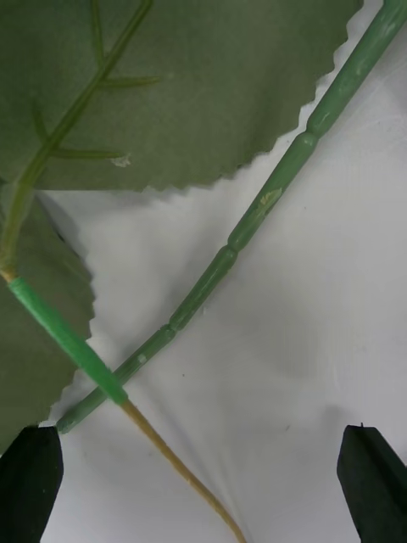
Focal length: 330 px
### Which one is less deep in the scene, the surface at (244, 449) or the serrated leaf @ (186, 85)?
The serrated leaf @ (186, 85) is the nearer one.

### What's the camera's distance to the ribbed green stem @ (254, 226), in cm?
Depth: 9.5 centimeters.

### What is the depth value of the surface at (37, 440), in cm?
Looks like 9.3 centimeters.

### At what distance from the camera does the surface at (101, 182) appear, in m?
Approximately 0.084 meters.

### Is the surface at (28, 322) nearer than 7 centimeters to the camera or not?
no

